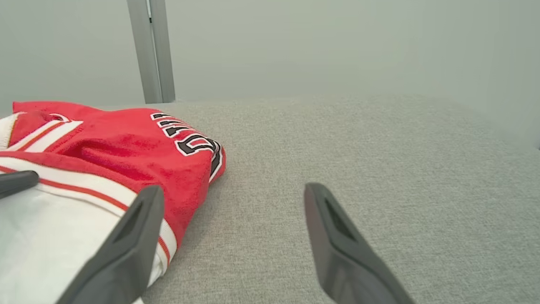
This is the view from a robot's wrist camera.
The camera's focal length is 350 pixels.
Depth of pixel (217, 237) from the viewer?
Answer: around 10.1 in
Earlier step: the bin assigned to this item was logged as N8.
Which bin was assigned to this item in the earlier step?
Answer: The item was assigned to bin N8.
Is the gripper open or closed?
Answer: It is open.
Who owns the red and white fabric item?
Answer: The photo can't show who owns it, so I can't tell.
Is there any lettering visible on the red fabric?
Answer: Yes, there is.
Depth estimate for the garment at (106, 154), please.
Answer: around 9.6 in
